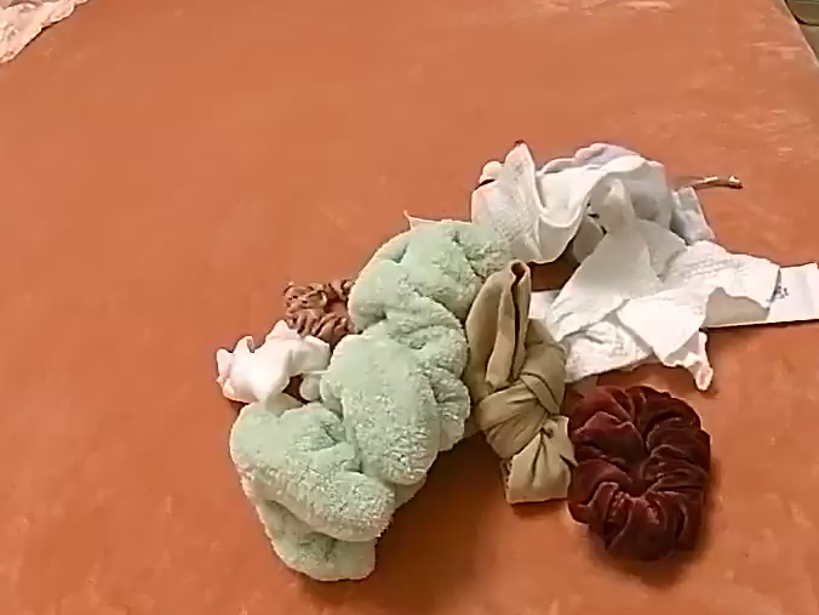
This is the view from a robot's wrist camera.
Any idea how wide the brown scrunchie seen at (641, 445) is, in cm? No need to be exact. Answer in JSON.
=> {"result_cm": 6}
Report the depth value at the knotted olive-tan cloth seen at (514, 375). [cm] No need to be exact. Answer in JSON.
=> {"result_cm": 34}
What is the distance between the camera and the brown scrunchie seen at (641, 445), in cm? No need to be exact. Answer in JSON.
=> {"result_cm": 33}
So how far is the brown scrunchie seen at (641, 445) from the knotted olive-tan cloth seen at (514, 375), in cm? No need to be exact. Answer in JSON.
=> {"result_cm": 7}
